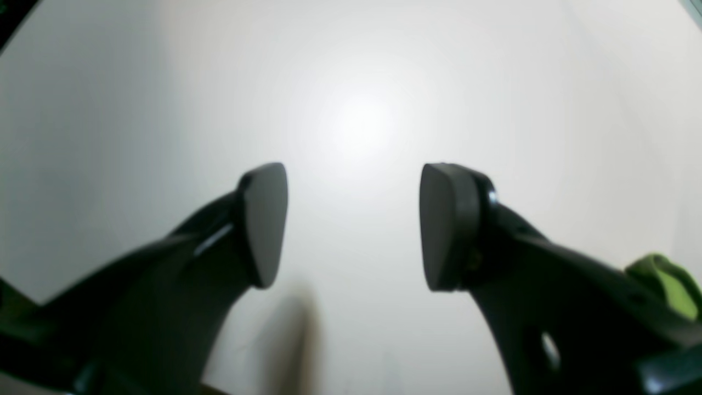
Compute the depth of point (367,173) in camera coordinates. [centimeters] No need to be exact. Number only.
24
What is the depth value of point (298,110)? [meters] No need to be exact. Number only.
0.24
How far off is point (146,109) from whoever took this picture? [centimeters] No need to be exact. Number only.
22
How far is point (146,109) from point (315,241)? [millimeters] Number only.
157
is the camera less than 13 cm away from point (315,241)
no
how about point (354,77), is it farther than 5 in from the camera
yes
